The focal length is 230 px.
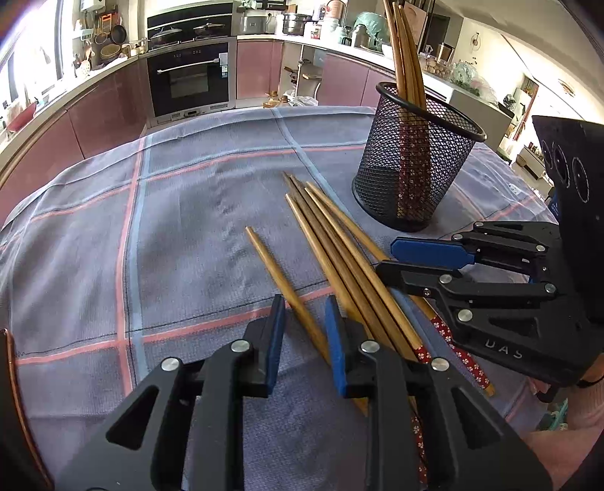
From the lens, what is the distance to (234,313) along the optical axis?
12.1 cm

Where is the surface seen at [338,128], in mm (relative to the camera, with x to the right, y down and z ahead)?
(44, -147, 267)

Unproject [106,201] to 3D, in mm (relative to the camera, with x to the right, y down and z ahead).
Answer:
(-186, -40, 157)

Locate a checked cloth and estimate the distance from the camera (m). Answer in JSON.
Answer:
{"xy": [189, 227], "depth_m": 0.151}

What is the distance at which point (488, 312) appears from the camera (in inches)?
2.95

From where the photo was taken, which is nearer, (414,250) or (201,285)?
(201,285)

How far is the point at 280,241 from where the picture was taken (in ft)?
0.510

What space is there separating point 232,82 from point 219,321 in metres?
2.337

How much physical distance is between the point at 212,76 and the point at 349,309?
2311 millimetres

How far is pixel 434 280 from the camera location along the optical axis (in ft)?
0.367

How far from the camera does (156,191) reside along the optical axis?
169mm

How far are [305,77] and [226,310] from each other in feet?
5.610

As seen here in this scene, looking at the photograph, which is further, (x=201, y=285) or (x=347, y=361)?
(x=201, y=285)

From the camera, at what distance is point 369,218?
18.2 cm

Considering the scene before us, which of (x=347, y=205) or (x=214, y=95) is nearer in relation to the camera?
(x=347, y=205)

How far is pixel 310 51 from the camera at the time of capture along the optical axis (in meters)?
1.171

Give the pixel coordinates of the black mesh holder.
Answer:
(412, 170)

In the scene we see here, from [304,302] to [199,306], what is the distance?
60mm

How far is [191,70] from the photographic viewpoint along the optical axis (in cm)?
145.0

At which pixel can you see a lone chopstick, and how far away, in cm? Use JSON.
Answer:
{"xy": [279, 280], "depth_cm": 13.6}
